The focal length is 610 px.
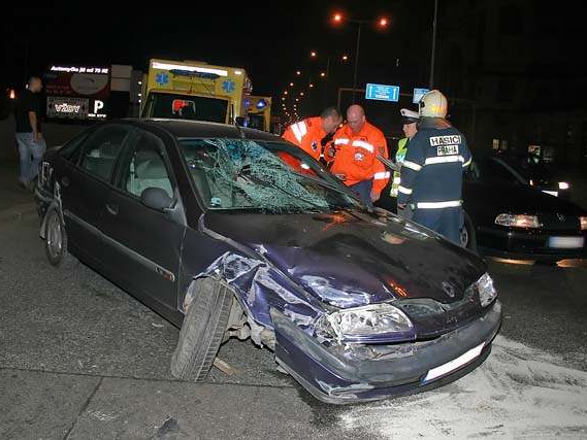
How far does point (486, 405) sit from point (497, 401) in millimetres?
116

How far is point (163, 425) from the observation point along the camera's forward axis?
10.5 ft

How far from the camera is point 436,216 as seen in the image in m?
5.36

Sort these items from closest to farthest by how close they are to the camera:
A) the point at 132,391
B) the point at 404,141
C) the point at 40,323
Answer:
the point at 132,391 → the point at 40,323 → the point at 404,141

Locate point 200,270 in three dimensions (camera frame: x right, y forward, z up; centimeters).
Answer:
(-55, 361, -30)

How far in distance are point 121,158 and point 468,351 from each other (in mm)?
2927

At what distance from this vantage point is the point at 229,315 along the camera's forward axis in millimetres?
3508

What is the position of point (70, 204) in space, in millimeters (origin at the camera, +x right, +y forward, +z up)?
(-1933, 5287, 134)

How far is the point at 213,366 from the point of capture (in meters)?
3.98

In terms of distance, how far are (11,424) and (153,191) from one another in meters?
1.56

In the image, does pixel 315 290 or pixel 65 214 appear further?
pixel 65 214

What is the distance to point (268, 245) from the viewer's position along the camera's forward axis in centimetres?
340

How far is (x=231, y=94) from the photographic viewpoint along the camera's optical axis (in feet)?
37.8

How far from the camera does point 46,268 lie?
5951 millimetres

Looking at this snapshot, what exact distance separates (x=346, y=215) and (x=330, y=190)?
21.9 inches

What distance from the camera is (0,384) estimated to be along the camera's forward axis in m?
3.51

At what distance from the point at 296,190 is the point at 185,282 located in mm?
1173

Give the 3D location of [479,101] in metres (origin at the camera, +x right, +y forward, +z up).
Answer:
(15.45, 50.71, 9.87)

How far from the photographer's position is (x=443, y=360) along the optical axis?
3206 millimetres

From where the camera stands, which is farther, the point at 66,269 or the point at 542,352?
the point at 66,269

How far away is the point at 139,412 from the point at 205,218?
117 cm

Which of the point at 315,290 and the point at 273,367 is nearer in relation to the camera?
the point at 315,290

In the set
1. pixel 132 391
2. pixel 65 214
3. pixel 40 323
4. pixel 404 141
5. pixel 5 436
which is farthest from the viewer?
pixel 404 141
